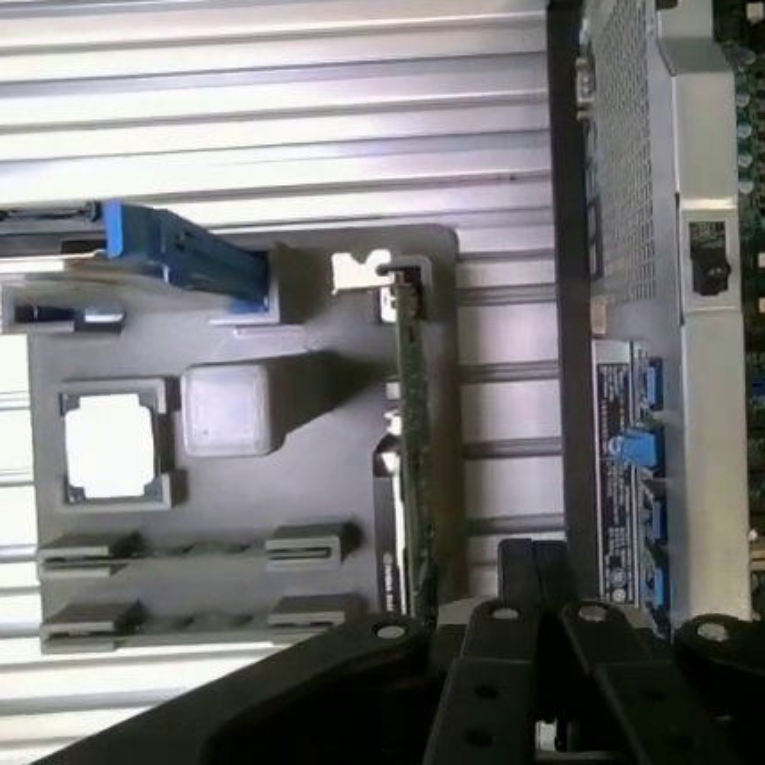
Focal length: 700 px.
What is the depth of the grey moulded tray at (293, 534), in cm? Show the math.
Physical size ~ 21.5 cm
Edges: (34, 448), (458, 428)
Apparent size = sqrt((458 - 34)**2 + (448 - 428)**2) = 424 px
Distance from the camera = focal length * physical size / apparent size = 700 * 21.5 / 424 = 35.5 cm
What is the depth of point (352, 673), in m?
0.09
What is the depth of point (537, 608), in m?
0.11
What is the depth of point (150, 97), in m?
0.36
